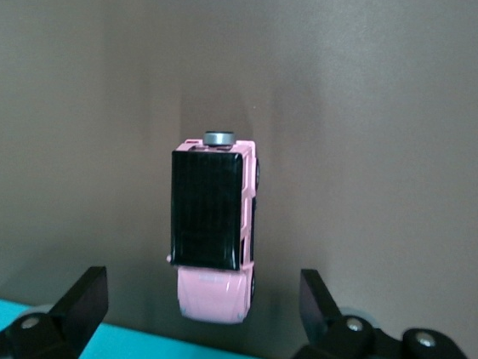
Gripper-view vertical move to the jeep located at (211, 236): up
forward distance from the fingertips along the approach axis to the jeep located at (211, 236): 1.0 in
